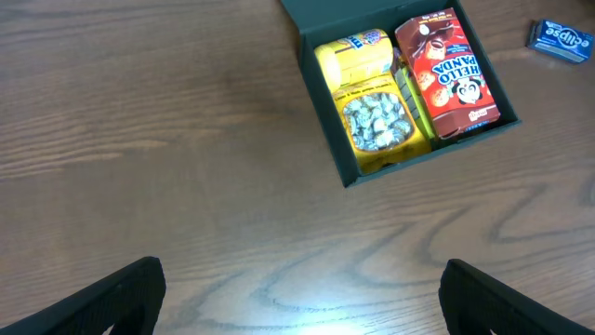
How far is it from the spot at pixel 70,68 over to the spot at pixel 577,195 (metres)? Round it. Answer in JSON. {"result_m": 0.72}
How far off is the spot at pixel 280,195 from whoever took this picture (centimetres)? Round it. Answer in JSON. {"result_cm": 39}
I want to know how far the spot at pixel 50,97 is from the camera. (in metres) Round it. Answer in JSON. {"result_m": 0.41}
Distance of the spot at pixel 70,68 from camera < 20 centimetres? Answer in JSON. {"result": false}
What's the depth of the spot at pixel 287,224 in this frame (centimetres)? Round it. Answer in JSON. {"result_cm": 38}
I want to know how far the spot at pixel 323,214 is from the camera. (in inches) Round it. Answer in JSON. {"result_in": 15}
